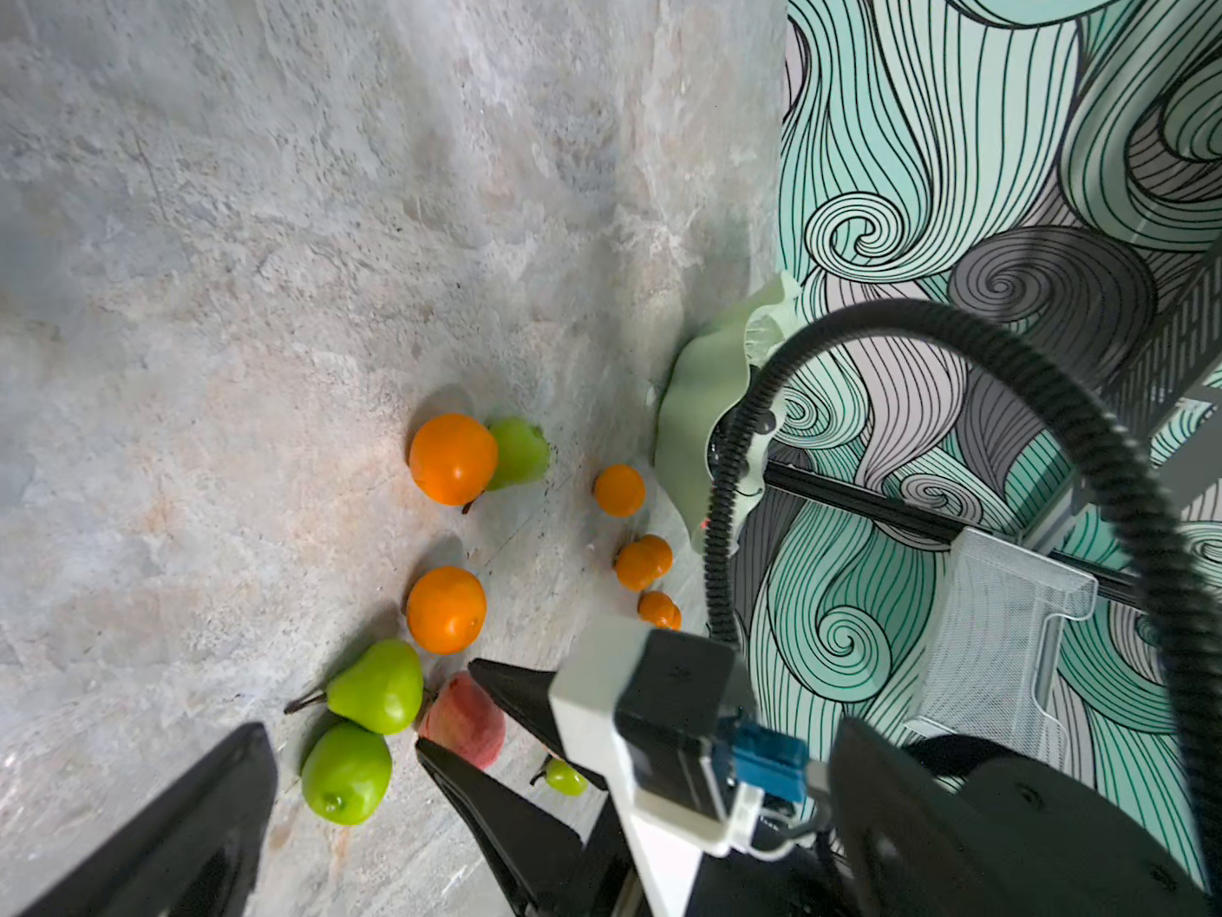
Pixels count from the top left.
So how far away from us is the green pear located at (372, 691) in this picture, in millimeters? 211 mm or so.
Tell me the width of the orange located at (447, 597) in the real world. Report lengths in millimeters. It measures about 32 mm.
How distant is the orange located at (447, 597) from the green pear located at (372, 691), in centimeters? 4.1 cm or so.
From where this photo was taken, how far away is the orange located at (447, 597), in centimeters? I'd estimate 23.5 cm.
